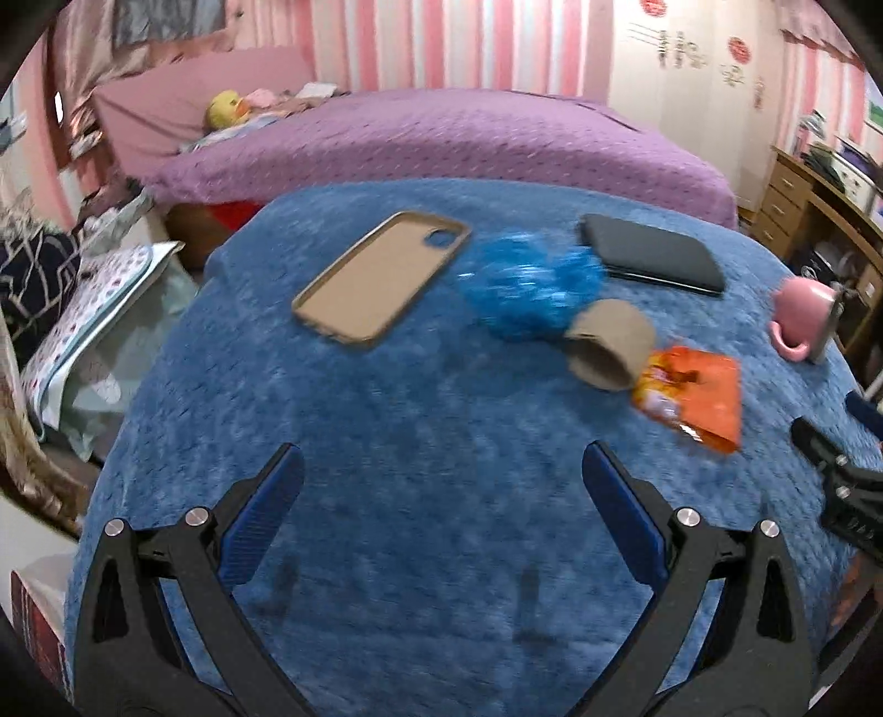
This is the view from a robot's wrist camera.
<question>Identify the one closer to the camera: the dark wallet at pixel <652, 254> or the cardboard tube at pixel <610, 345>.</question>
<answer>The cardboard tube</answer>
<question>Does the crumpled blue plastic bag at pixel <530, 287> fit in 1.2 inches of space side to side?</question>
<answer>No</answer>
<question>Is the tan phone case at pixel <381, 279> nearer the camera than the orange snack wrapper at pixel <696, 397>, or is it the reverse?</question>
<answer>The orange snack wrapper</answer>
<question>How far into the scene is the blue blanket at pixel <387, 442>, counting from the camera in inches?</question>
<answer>6.4 inches</answer>
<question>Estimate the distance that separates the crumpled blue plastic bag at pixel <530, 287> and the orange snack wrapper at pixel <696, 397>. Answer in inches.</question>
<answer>4.9 inches</answer>
